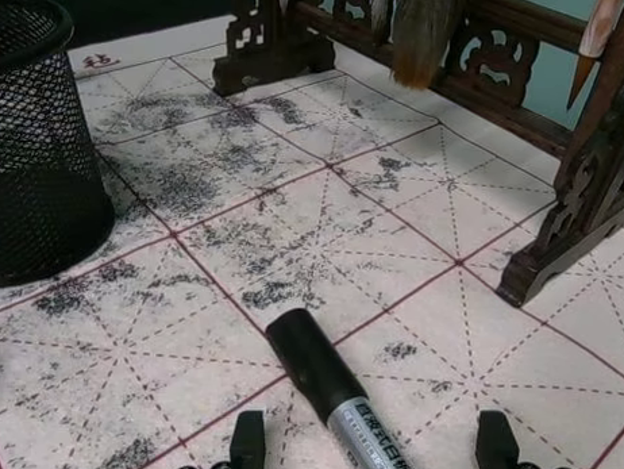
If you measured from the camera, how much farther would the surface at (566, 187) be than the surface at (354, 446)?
The depth offset of the surface at (566, 187) relative to the surface at (354, 446) is 0.041 metres.
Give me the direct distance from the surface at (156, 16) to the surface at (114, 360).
Measured point to point, the surface at (156, 16) and the surface at (114, 360) are 0.383 metres apart.
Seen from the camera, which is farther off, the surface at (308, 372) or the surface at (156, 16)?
Between the surface at (308, 372) and the surface at (156, 16), the one lying at greater depth is the surface at (156, 16).
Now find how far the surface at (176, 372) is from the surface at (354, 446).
The distance of the surface at (354, 446) from the surface at (176, 372) is about 0.078 metres.
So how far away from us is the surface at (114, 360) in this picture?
The distance from the camera to the surface at (114, 360) comes out to 0.211 metres.
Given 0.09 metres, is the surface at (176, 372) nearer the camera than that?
No
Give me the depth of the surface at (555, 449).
From the lens, the surface at (555, 449) is about 0.181 metres away.
